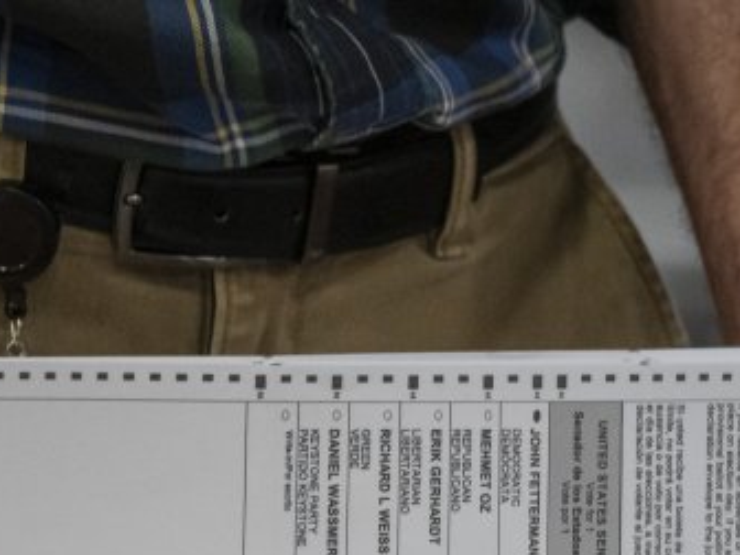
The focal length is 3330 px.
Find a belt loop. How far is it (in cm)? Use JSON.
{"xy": [459, 197], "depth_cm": 116.0}
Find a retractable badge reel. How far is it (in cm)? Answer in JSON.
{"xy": [9, 247], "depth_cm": 109.6}
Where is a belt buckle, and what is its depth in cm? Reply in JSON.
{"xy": [223, 260], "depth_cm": 112.1}
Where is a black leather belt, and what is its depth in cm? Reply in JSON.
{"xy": [122, 190], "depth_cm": 110.0}
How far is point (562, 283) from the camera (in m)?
1.234
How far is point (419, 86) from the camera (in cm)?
111.4
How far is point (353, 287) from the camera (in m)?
1.145
